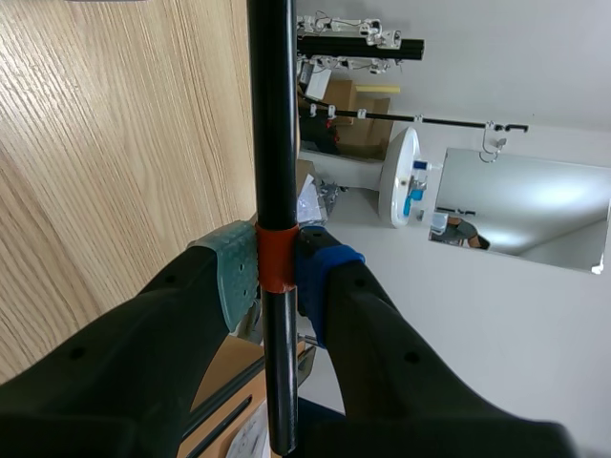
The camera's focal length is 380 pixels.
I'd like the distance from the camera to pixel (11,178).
approximately 0.217 m
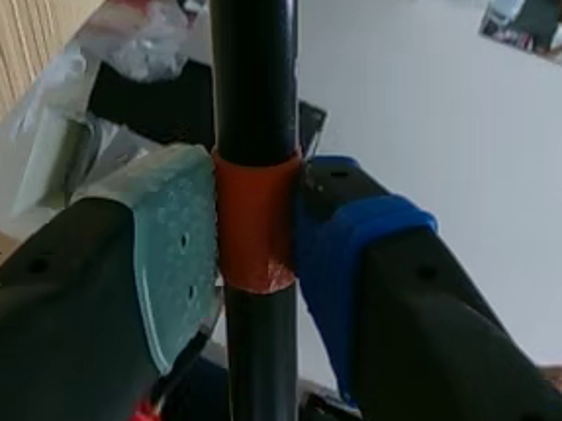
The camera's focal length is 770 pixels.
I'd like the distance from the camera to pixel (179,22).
approximately 1.843 m
